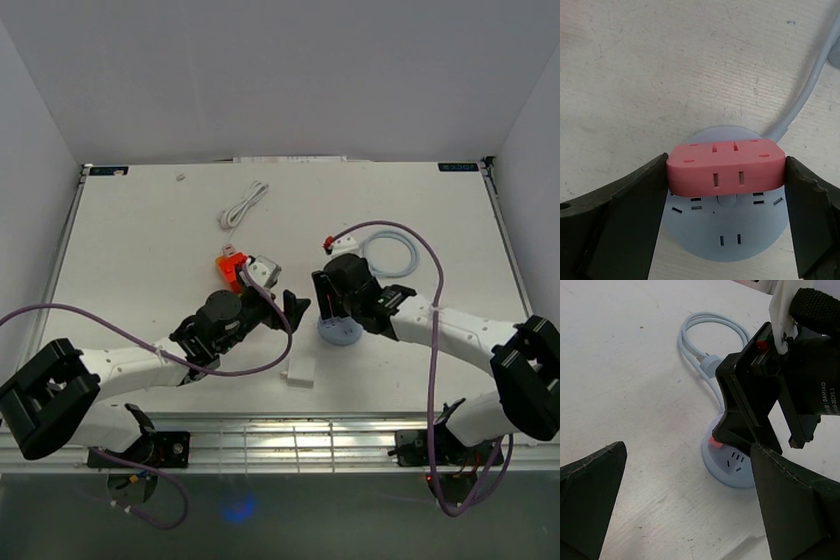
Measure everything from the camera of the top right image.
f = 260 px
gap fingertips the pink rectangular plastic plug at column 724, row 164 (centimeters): 2.2
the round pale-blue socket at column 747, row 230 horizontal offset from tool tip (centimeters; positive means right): 1.4
